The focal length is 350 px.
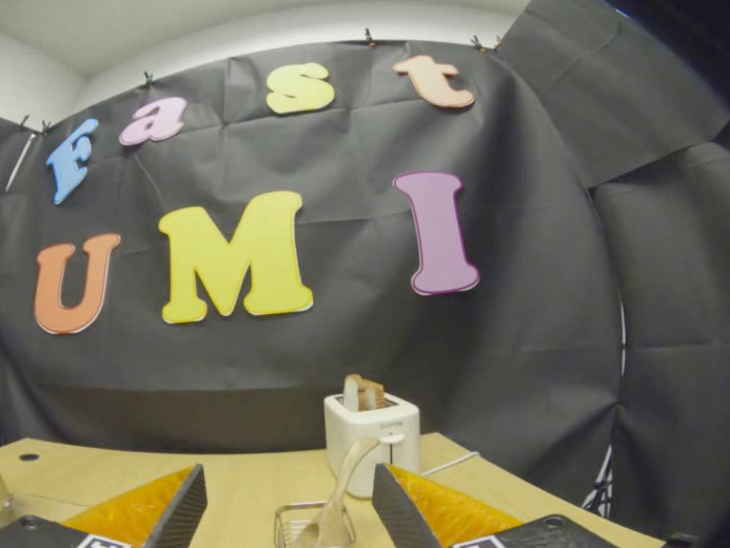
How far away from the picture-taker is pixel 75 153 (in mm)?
778

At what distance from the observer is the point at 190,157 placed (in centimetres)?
77.9

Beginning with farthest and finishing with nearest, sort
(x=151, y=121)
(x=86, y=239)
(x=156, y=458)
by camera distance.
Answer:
(x=151, y=121) → (x=86, y=239) → (x=156, y=458)

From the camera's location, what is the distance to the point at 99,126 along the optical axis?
32.12 inches

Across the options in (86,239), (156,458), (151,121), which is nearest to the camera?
(156,458)

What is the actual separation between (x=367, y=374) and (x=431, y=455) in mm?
232

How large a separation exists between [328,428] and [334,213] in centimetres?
49.9

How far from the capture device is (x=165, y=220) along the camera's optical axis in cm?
72.7

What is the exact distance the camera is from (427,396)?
698mm

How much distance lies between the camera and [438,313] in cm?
72.4

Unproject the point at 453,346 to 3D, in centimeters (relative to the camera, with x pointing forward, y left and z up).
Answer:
(71.9, -19.4, -16.4)

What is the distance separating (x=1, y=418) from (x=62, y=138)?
110.8 centimetres

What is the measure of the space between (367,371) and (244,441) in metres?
0.315

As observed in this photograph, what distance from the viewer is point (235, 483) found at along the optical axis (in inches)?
18.33

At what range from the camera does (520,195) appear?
2.594 ft

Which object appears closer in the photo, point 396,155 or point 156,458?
point 156,458

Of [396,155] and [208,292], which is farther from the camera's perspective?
[396,155]

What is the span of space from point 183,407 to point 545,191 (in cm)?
104.9

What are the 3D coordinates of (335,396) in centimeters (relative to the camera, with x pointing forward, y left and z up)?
(61.4, 5.0, -25.8)

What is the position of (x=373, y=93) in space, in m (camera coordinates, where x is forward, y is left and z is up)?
(0.848, -0.057, 0.570)

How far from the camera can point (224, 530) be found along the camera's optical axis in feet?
0.997

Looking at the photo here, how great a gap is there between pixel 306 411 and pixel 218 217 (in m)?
0.527
